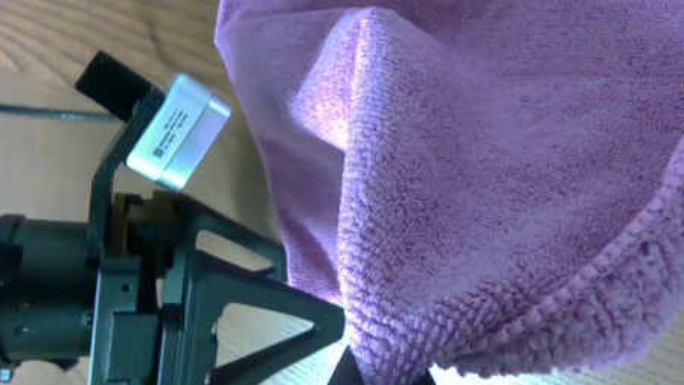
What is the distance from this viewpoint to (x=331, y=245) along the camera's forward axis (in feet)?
0.865

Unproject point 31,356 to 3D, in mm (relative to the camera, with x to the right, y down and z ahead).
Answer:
(-120, 64, 197)

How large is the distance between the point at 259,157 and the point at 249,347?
12.4 cm

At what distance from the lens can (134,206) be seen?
0.236 meters

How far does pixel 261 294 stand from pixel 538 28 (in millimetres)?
158

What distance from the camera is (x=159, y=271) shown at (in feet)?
0.698

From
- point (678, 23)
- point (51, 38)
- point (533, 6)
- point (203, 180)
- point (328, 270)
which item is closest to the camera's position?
point (678, 23)

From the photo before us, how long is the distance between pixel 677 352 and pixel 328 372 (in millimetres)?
178

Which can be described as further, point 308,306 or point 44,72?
point 44,72

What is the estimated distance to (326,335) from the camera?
0.219 meters

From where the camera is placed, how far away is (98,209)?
0.201 metres

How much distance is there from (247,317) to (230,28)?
177mm

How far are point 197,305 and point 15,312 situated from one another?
69 millimetres

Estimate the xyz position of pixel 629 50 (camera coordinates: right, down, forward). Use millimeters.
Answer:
(112, -55, 185)

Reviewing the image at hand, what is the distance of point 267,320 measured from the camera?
0.312 m

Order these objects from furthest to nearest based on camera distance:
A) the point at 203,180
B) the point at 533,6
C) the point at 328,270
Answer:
the point at 203,180, the point at 328,270, the point at 533,6

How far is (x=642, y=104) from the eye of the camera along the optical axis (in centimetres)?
17.7

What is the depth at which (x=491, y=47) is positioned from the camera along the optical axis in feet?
0.698

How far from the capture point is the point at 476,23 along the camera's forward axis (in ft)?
0.715

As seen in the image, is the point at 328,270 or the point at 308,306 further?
the point at 328,270

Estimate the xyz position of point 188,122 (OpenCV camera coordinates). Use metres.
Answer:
(-0.060, -0.027, 0.197)

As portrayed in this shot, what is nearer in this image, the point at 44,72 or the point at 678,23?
the point at 678,23

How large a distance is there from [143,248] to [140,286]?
0.023 metres
